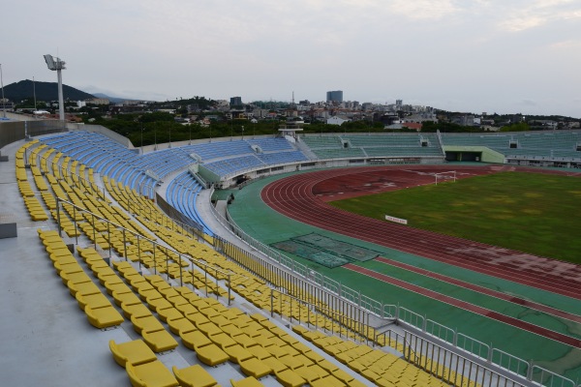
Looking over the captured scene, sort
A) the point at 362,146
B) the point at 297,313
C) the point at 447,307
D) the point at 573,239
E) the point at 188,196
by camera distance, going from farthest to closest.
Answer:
1. the point at 362,146
2. the point at 188,196
3. the point at 573,239
4. the point at 447,307
5. the point at 297,313

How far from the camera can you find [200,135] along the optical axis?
72750 mm

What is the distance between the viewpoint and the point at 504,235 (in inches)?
1019

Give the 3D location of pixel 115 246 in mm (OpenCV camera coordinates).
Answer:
(-5130, 1549, 12289)

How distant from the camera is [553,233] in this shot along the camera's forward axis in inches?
1033

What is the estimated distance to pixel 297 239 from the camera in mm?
25469

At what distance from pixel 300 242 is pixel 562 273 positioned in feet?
43.4

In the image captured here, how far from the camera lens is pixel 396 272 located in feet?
65.4

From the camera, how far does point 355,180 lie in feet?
160

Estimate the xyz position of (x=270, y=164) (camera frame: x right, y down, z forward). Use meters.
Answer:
(-2.58, -3.71, 54.41)

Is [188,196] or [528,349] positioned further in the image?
[188,196]

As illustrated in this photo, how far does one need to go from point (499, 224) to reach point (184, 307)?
2568cm

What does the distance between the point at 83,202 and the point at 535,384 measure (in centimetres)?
1599

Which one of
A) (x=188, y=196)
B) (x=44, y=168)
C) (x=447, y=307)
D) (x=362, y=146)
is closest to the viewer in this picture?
(x=447, y=307)

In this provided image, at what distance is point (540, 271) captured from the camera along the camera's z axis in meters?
19.8

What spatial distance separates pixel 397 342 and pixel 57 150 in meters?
25.2

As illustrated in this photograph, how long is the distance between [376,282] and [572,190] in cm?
3459

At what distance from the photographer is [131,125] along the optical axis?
78938 mm

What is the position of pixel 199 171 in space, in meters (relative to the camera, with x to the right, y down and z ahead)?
(-9.48, -2.28, 43.84)

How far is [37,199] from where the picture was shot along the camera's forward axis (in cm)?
1486

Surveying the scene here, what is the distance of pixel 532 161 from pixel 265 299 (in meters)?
64.6

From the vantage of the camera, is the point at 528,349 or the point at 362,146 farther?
the point at 362,146

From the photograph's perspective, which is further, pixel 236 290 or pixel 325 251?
pixel 325 251
